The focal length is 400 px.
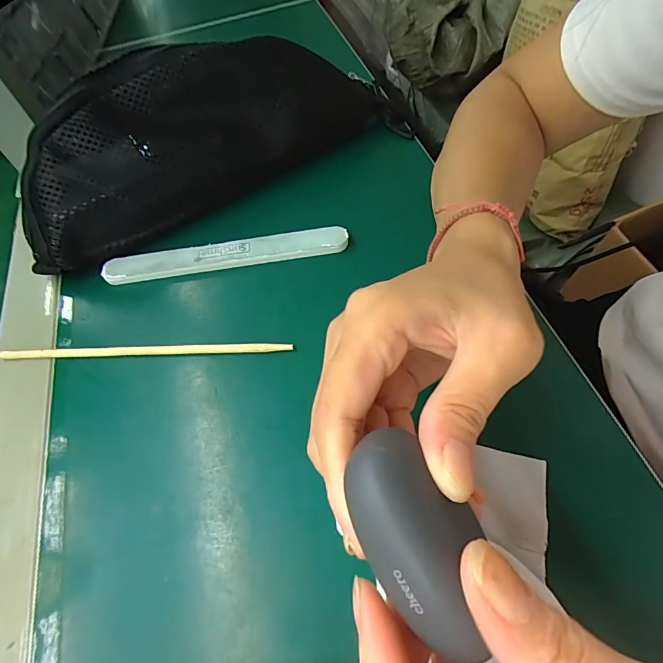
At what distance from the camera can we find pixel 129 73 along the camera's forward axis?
0.876 feet

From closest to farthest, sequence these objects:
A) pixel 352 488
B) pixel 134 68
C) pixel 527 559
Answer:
pixel 352 488 → pixel 527 559 → pixel 134 68

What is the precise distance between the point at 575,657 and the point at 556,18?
1.021 metres

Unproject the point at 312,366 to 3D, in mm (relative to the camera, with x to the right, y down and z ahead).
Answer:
(-12, 21, 242)

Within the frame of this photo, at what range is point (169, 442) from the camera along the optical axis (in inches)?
8.82

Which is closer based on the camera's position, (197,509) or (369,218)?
(197,509)

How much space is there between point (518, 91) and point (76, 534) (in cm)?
37.5

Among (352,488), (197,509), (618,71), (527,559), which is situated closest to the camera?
(352,488)

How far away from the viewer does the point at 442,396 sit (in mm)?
134

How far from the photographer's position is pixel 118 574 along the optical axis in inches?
7.61

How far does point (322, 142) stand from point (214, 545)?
300 mm

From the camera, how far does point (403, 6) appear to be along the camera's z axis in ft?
3.309

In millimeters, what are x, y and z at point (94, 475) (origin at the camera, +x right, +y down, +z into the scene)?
(-128, 78, 217)

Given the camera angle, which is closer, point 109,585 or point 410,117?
point 109,585

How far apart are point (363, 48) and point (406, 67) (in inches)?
19.17

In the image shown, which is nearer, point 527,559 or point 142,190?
point 527,559

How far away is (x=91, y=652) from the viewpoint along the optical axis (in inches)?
7.03

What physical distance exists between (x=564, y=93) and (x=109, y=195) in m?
0.310

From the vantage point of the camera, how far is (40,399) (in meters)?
0.245

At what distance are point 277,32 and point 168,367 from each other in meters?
0.545

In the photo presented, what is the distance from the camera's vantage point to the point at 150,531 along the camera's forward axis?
20.1cm

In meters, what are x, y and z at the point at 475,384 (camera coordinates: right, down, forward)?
(0.048, 0.018, 0.133)

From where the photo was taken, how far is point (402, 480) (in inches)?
4.54
